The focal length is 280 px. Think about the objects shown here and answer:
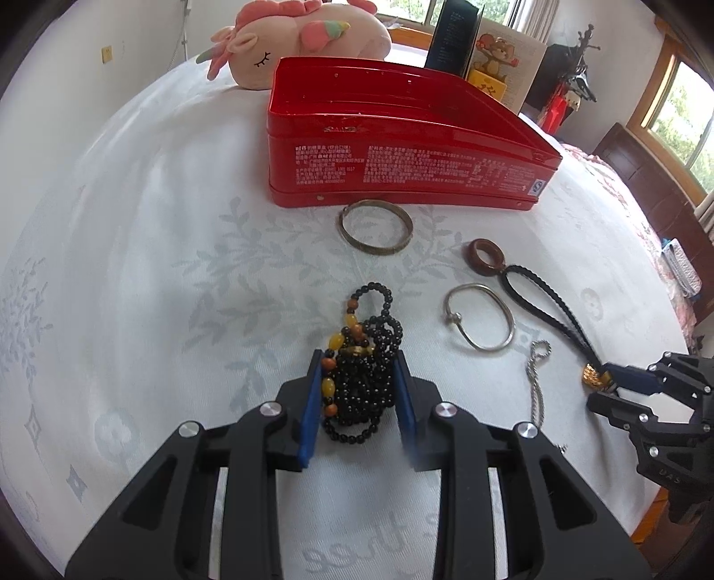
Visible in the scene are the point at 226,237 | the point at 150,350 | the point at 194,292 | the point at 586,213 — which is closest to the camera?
the point at 150,350

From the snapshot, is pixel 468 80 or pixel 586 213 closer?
pixel 586 213

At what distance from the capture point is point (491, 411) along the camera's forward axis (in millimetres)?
120

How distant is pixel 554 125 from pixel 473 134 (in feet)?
8.003

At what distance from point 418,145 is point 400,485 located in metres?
0.185

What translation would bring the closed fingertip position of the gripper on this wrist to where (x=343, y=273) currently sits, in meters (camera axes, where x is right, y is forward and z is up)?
(-0.008, 0.021, 0.045)

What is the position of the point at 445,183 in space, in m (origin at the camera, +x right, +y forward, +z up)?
(0.063, 0.182, 0.080)

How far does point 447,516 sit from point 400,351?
0.257 ft

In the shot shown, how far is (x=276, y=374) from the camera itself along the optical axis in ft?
0.386

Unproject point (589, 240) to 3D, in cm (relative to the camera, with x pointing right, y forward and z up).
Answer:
(26.0, 22.3, 5.9)

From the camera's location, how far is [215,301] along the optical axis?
0.431 feet

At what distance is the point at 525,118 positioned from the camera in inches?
19.02

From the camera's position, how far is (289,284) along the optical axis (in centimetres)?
14.3

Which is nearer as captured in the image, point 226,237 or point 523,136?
point 226,237

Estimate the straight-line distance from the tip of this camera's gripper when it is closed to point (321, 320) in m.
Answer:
0.028

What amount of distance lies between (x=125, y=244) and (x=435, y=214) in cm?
23.1

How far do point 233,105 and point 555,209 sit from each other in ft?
1.364

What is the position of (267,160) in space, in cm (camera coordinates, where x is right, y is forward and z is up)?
(-7.7, 20.3, 11.2)

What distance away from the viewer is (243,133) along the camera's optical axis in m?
0.227

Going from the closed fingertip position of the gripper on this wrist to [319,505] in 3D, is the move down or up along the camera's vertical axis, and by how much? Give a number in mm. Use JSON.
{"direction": "down", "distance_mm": 53}

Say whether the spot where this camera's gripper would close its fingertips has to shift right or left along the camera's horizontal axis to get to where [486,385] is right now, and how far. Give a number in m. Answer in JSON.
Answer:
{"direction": "right", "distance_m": 0.067}

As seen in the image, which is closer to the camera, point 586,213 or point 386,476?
point 386,476

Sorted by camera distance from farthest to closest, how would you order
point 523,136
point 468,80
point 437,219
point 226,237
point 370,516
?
point 468,80
point 523,136
point 437,219
point 226,237
point 370,516

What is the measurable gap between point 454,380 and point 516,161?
0.170m

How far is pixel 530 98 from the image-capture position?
1.524 metres

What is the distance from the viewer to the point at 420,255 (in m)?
0.167

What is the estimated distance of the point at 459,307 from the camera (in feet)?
0.495
